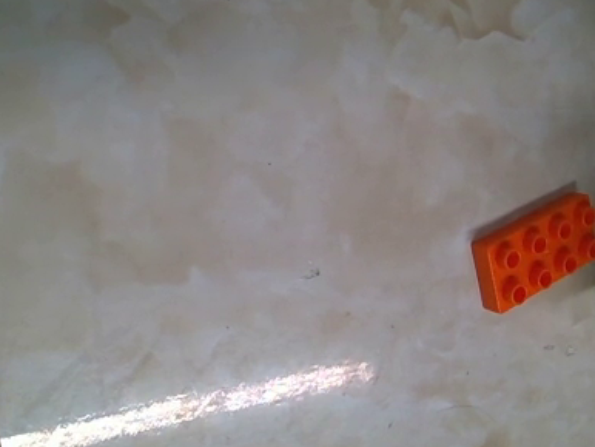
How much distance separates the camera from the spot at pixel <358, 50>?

It's 216 mm away.

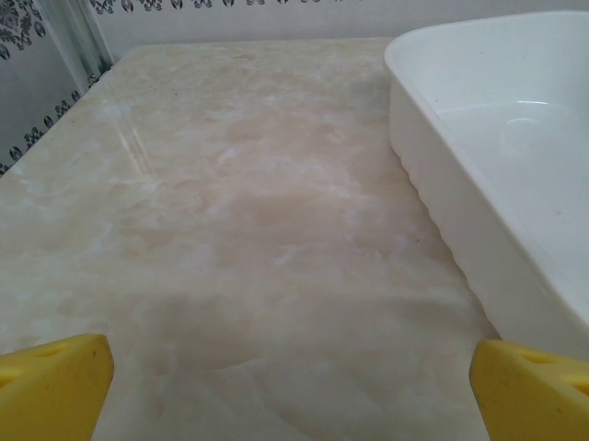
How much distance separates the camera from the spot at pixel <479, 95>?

It's 263 mm away.

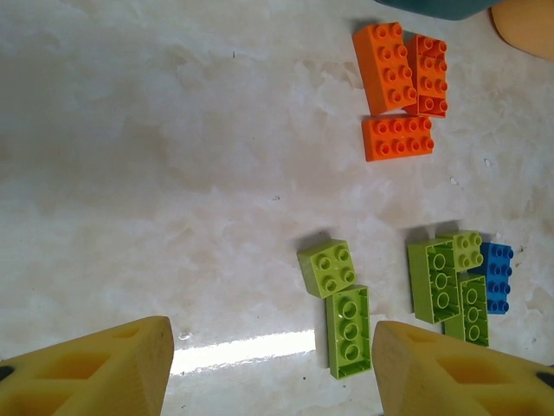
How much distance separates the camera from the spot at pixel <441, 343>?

It's 75 mm away.

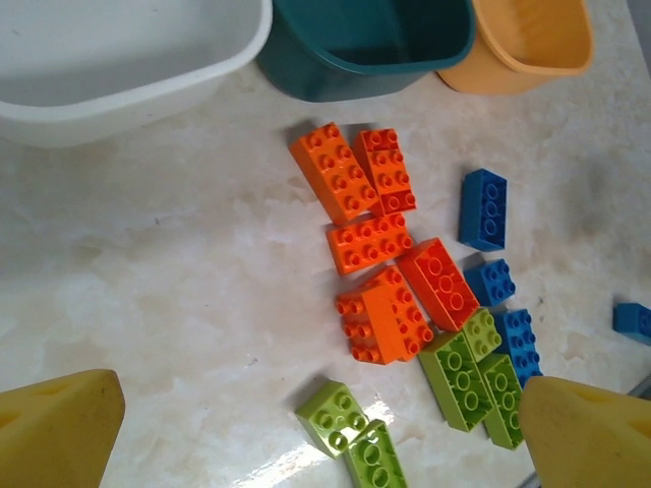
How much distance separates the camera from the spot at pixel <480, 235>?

It's 330 mm away.

